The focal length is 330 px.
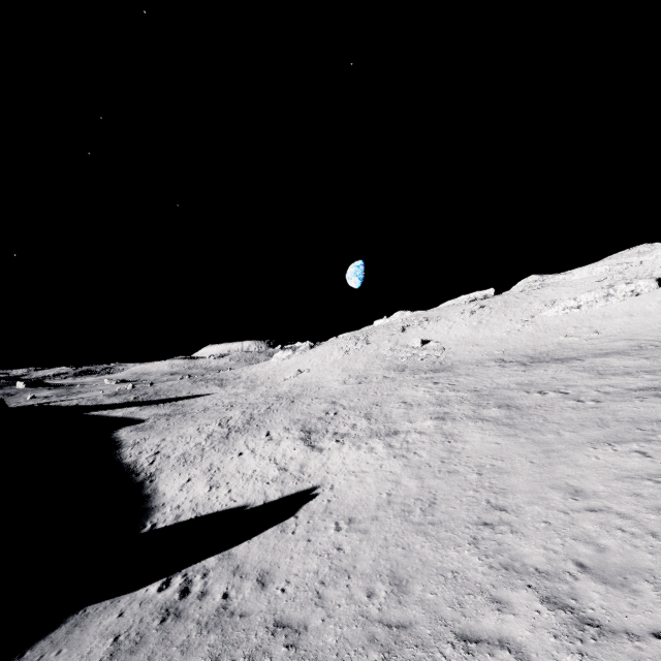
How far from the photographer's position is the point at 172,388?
6738cm

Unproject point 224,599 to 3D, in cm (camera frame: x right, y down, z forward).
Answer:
(-302, 768, 943)

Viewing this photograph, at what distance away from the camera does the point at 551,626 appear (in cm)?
566

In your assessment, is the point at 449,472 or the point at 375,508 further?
the point at 449,472

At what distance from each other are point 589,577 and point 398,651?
13.1ft

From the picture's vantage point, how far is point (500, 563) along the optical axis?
7645 millimetres

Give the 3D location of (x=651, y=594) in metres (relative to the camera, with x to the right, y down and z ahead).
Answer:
(5.53, 4.55, 5.70)

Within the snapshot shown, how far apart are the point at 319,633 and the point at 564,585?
5048 mm

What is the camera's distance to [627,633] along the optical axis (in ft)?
16.8

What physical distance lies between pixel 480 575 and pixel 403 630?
2203 mm

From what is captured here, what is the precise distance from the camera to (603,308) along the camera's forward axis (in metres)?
41.4

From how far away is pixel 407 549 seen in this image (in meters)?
9.30

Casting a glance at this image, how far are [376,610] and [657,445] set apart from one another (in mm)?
10956

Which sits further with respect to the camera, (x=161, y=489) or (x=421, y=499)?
(x=161, y=489)

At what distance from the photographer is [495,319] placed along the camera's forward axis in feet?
168

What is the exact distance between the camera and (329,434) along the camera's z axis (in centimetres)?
2470

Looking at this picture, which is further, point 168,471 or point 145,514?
point 168,471

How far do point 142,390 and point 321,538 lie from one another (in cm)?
6862

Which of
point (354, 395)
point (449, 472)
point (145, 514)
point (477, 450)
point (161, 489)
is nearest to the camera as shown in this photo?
point (449, 472)

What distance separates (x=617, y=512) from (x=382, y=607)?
20.4 ft

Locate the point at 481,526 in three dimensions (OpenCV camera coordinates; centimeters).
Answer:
(431, 557, 941)

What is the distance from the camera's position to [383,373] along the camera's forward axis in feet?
144

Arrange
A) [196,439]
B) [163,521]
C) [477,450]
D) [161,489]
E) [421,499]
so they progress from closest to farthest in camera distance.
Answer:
[421,499]
[477,450]
[163,521]
[161,489]
[196,439]
